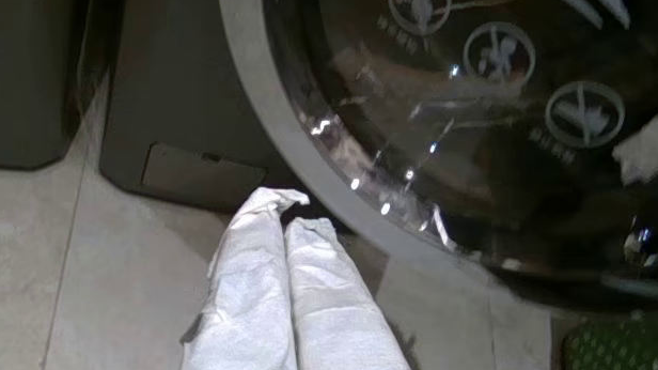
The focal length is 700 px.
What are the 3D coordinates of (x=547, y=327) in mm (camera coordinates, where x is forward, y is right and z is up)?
(1194, 351, -235)

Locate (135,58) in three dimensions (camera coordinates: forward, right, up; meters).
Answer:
(0.810, -0.226, 0.147)

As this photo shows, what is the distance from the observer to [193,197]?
1037 mm

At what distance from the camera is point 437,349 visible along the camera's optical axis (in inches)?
43.18

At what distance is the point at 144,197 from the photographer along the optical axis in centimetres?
104.9

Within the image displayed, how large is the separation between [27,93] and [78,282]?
0.883 ft

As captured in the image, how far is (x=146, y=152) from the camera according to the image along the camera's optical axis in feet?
3.102

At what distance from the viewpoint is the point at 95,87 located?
110.0 centimetres

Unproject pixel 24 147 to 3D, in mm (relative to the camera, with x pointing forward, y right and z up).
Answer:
(944, -428, 56)

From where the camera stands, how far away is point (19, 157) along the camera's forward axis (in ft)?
3.155

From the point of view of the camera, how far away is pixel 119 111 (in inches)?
35.42

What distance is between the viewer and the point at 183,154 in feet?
3.114

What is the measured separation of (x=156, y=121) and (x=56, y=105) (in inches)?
5.42

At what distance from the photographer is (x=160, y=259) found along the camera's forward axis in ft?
3.304
